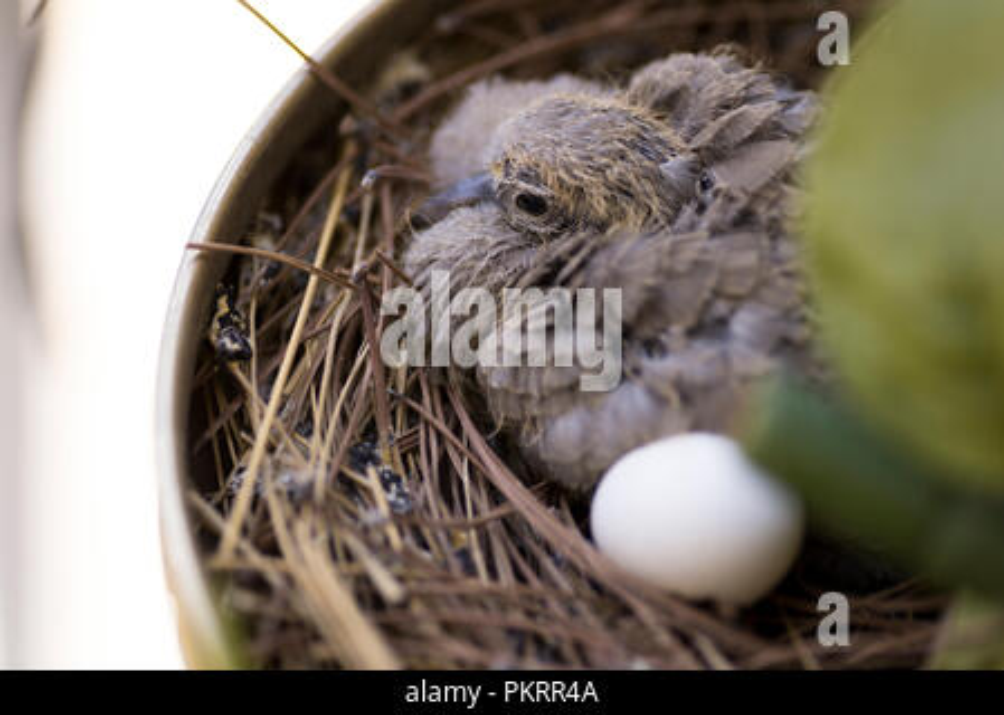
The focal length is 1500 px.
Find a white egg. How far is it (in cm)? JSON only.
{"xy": [698, 519], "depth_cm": 19.5}
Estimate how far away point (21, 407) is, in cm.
30.2
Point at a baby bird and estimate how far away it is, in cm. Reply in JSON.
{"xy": [629, 231], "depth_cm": 22.8}
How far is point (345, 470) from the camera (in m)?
0.22
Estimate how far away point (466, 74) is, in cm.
27.3
